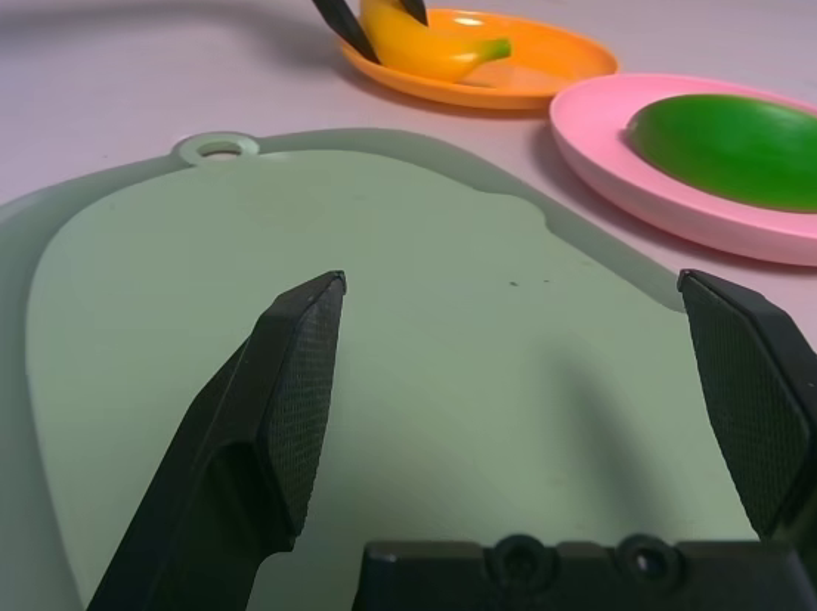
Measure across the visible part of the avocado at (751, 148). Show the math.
Real span ≈ 5.0 cm
Opposite edges: (740, 201), (762, 101)
Span in pixels = sqrt((762 - 740)^2 + (201 - 101)^2) = 102 px
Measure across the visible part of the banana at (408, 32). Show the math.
Real span ≈ 8.7 cm
Opposite edges: (361, 8), (475, 68)
Span in pixels = sqrt((475 - 361)^2 + (68 - 8)^2) = 129 px
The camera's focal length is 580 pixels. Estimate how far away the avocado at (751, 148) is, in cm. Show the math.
Distance = focal length * real span / span in pixels = 580 * 5.0 / 102 = 28.4 cm
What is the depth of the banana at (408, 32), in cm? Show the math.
Distance = focal length * real span / span in pixels = 580 * 8.7 / 129 = 39.1 cm
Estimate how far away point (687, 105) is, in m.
0.294
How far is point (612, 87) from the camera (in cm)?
35.4
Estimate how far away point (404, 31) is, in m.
0.369
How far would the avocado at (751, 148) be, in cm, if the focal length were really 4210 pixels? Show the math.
Distance = focal length * real span / span in pixels = 4210 * 5.0 / 102 = 206.4 cm
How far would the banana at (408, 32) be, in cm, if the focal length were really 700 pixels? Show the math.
Distance = focal length * real span / span in pixels = 700 * 8.7 / 129 = 47.2 cm
